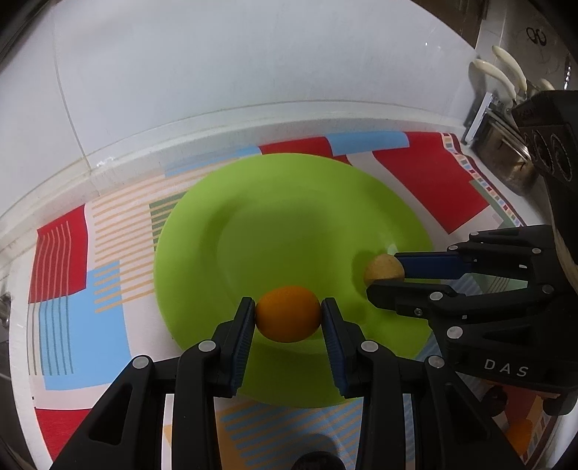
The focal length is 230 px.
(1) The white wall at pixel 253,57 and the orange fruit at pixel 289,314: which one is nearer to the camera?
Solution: the orange fruit
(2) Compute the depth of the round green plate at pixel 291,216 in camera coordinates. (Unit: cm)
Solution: approximately 19.0 centimetres
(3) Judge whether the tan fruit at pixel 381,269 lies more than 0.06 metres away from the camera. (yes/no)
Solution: yes
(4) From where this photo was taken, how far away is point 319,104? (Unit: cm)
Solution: approximately 24.4 centimetres
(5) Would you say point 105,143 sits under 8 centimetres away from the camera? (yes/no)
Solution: no
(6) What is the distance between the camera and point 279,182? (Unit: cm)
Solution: approximately 20.7 centimetres
